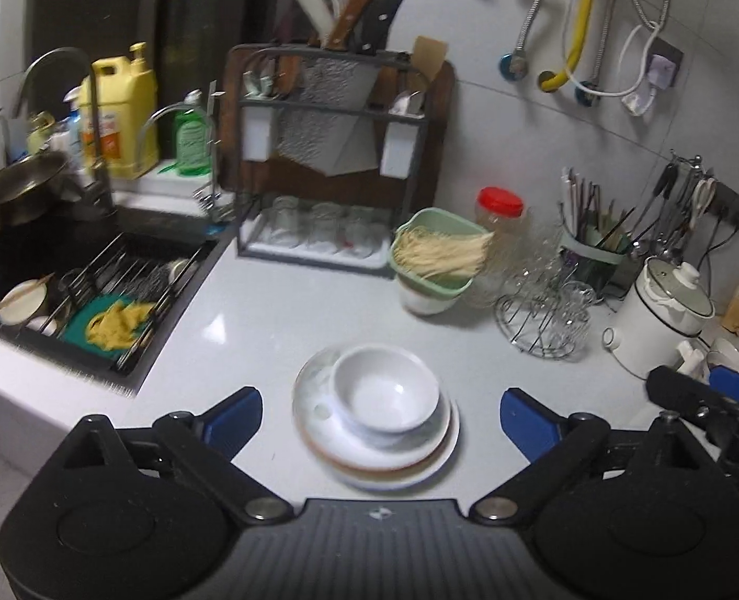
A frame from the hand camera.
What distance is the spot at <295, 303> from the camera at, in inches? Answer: Estimated at 24.8 in.
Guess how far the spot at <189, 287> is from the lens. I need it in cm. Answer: It's roughly 61.4 cm from the lens.
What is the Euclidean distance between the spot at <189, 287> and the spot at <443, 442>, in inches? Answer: Roughly 18.5 in in a straight line.
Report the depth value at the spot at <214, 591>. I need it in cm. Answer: The depth is 3.9 cm.
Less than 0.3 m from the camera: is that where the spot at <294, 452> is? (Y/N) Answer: N
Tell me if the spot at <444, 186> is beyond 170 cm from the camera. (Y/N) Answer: N
